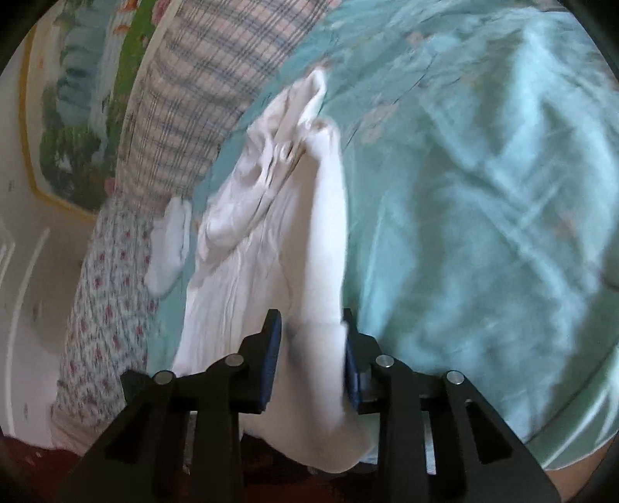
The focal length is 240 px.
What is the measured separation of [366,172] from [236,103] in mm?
572

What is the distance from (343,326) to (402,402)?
4.8 centimetres

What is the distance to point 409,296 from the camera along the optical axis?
105 millimetres

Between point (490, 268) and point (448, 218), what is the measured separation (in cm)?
3.2

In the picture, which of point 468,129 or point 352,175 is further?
point 352,175

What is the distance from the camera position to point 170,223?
0.798m

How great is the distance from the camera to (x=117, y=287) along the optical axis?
70.7 centimetres

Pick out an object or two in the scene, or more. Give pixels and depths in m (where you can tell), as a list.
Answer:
- floral pillow [108,278]: 0.688 m
- sweatshirt [310,247]
- framed painting [77,96]

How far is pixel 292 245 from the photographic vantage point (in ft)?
0.697

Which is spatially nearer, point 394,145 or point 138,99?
point 394,145

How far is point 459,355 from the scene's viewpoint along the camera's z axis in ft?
0.255

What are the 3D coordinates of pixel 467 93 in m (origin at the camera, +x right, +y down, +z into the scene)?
(0.097, -0.098, 0.095)

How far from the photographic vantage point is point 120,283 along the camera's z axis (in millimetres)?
723

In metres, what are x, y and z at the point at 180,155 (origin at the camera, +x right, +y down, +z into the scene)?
(-0.430, -0.337, 0.673)

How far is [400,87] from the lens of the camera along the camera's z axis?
15.1 cm

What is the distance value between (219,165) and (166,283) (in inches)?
19.21

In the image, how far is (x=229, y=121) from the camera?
0.585 meters

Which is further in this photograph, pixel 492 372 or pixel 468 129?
pixel 468 129
